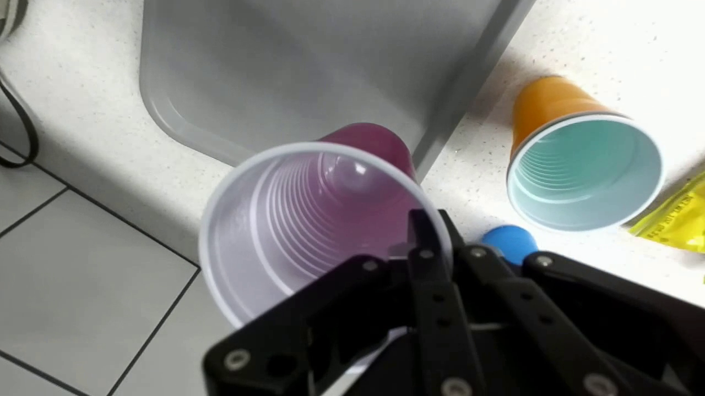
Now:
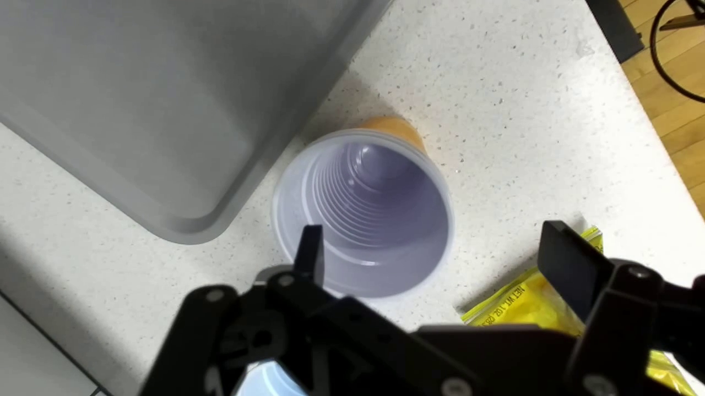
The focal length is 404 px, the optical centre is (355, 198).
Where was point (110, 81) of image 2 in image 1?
[295, 106]
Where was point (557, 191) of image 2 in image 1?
out of view
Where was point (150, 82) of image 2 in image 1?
[328, 99]
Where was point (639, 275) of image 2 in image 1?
on the gripper
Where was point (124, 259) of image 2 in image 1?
hidden
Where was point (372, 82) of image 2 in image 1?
[526, 51]
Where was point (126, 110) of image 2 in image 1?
[311, 126]
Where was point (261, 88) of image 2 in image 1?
[425, 81]
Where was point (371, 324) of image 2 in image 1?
on the gripper
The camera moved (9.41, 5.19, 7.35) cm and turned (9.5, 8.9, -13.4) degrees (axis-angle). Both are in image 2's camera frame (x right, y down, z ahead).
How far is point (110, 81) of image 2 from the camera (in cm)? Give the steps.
Match in image 1: (295, 106)
Lens distortion: small
Corrected for the turn = (295, 106) rotated by (-9.5, -8.9, 13.4) degrees = (247, 154)
Shift in x = 247 - 110 = 137 px
Pixels from centre = 247 - 355 = -108 px
Depth = (focal length × move right - pixels from centre × move ahead) / shift = (404 × 9.41 - (-108) × 7.35) / 137 = (3801.64 - (-793.8)) / 137 = 4595.44 / 137 = 33.5 cm
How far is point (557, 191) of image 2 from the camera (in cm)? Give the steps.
Match in image 1: out of view, so can't triangulate
Depth ≈ 30.3 cm
